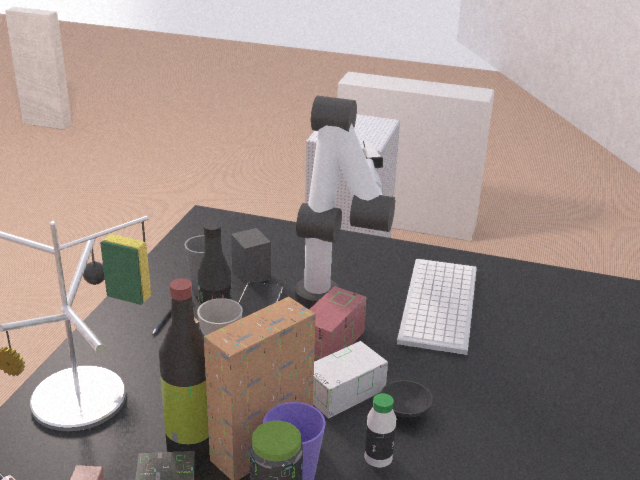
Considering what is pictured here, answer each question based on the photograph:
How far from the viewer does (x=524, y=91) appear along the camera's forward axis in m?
5.22

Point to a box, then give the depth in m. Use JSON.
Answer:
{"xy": [347, 378], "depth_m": 1.358}

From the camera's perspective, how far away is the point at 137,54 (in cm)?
566.4

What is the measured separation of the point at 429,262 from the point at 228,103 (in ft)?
10.91

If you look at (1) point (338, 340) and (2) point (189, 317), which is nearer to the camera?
(2) point (189, 317)

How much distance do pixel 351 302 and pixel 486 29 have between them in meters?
4.58

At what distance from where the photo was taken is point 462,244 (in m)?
3.51

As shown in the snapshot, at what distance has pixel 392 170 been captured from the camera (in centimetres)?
276.2

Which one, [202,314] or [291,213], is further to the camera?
[291,213]

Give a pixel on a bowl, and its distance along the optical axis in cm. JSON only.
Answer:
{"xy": [408, 398], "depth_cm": 140.7}

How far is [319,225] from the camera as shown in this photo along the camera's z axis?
1.54m

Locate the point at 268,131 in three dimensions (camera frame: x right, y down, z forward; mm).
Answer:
(-281, -593, 4534)

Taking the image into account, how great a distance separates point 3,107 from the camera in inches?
186.43

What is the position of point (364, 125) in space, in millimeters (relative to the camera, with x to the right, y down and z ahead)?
(144, -371, 2690)

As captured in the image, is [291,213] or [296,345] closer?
[296,345]

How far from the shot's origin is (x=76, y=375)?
1.35 metres

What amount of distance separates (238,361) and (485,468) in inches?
17.06

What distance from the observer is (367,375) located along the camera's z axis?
1.38 metres

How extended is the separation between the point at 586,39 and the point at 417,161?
170.9cm
